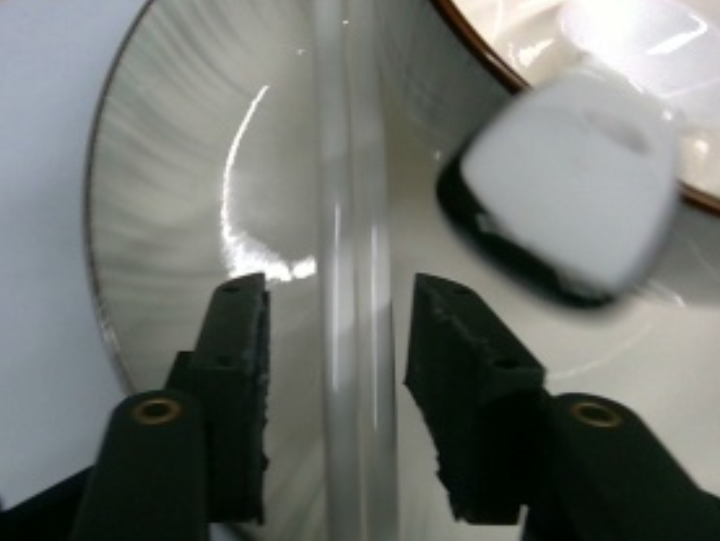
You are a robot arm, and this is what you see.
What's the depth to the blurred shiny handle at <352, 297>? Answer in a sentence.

It's roughly 11.0 cm from the lens.

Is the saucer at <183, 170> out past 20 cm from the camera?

no

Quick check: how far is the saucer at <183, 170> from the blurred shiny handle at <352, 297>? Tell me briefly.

roughly 5.1 cm

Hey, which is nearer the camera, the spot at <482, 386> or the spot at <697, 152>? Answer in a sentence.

Pretty sure it's the spot at <482, 386>.

